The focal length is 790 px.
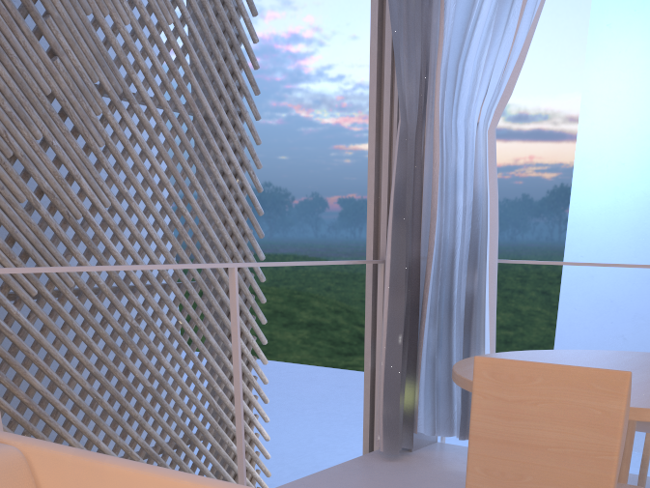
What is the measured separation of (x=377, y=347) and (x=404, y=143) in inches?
19.3

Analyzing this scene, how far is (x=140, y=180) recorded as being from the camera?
5398mm

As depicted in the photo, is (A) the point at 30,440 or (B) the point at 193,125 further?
(B) the point at 193,125

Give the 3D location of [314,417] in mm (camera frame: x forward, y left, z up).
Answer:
(9225, 143, -1871)

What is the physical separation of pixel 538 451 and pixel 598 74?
7.76 m

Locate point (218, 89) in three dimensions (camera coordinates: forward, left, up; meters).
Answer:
(4.46, 0.50, 0.67)

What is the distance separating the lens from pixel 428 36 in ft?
6.95

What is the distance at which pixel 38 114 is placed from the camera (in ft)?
11.3

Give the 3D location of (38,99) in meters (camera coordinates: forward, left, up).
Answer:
(3.46, 1.06, 0.48)

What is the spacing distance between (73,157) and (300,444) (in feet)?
16.1

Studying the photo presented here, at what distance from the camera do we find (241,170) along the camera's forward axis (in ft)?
15.0

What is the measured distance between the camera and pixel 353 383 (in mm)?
11635

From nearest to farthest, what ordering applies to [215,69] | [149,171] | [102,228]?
[102,228]
[149,171]
[215,69]

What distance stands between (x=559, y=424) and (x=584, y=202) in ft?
25.0

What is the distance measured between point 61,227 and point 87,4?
0.83 metres

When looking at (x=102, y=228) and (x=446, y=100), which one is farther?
(x=102, y=228)

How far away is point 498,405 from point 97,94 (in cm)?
304

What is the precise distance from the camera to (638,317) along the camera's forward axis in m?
7.83

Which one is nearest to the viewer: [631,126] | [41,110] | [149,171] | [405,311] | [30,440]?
[30,440]

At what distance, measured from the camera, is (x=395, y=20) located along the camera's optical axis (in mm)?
1999

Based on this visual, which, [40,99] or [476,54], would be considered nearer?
[476,54]

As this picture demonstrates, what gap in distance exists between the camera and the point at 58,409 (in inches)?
133

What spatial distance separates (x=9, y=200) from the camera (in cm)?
328
